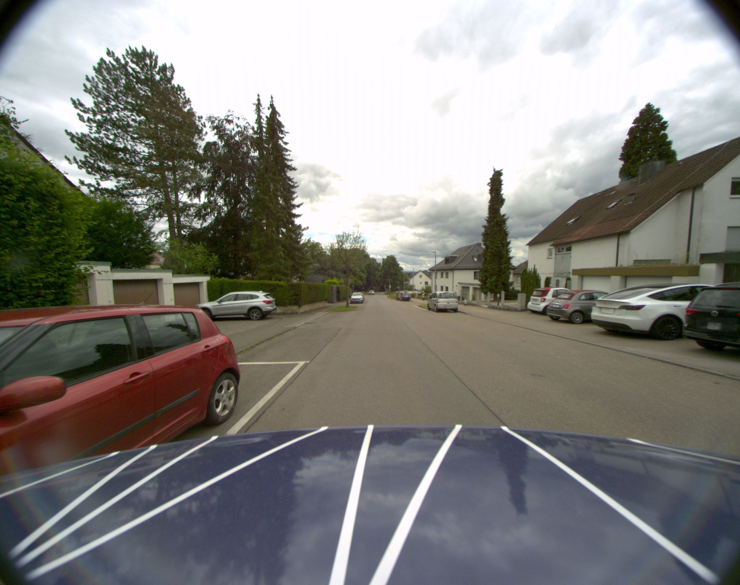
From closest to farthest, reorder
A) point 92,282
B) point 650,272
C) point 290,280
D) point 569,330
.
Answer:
1. point 92,282
2. point 569,330
3. point 650,272
4. point 290,280

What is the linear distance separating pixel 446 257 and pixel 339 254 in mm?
35225

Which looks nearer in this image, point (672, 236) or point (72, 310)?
point (72, 310)

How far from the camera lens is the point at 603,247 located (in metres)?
17.9

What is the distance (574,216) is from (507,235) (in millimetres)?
7305

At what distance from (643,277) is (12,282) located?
19.6 m

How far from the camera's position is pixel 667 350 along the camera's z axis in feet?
22.8

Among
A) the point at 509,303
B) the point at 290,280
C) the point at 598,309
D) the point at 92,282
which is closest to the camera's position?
the point at 92,282

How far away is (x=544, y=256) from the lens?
86.6 feet

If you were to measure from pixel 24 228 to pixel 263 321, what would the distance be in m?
11.5

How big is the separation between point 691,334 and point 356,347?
8.23m

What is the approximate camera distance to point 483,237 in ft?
84.8

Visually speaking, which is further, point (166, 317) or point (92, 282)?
point (166, 317)

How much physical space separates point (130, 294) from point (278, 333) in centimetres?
706

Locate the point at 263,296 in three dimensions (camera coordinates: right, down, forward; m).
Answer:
(-6.12, 0.05, 14.72)

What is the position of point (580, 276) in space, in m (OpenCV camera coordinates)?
(12.99, -1.15, 16.16)

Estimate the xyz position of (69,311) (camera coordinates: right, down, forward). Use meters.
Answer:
(-4.95, 0.26, 4.26)

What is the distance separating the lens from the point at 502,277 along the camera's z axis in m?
24.3

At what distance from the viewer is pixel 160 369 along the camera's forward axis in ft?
7.97

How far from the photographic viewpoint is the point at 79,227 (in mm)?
4455

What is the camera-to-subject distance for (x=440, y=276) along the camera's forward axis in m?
53.6

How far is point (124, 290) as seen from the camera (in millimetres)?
11271
